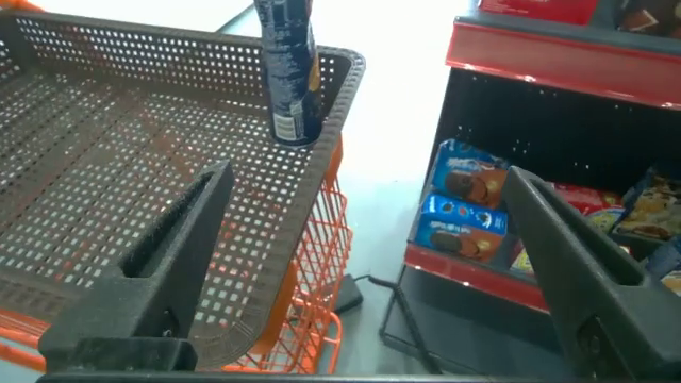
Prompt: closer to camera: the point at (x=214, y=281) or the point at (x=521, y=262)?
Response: The point at (x=214, y=281).

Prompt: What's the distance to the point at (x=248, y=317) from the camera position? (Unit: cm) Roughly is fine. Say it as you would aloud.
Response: Twenty-two centimetres.

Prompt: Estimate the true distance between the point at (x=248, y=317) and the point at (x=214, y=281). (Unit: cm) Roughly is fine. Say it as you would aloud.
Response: Ten centimetres.

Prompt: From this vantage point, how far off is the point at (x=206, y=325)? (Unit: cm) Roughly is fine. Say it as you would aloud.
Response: Twenty-seven centimetres.

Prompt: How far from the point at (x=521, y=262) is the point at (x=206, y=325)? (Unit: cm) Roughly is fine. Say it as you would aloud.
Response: Fifty-six centimetres.

